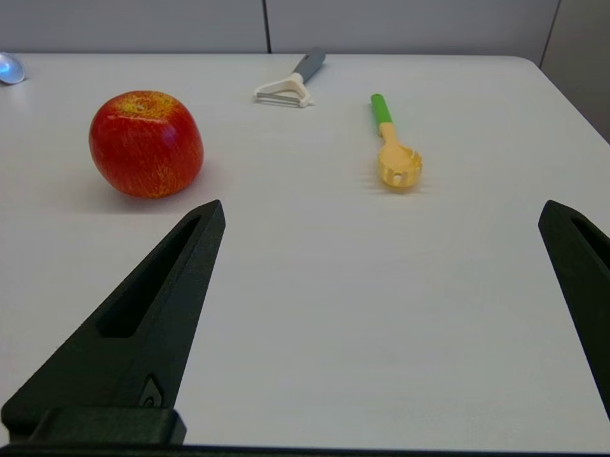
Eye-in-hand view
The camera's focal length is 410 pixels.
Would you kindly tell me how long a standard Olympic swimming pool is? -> 50 metres
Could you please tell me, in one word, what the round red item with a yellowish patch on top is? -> Apple
What's the spatial distance between the apple near (145,143) and the spot at pixel (323,275)? Answer in cm. -> approx. 16.9 cm
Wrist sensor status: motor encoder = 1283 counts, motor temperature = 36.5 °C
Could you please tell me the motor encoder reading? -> The motor encoder reads 1283 counts.
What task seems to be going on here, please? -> The open gripper seems to be getting ready to pick something up from the table.
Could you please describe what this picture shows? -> A dark two-fingered gripper is over a white tabletop holding a red apple, a peeler with a grey handle, a yellow utensil with a green handle, and a shiny bluish object partly visible at the left edge.
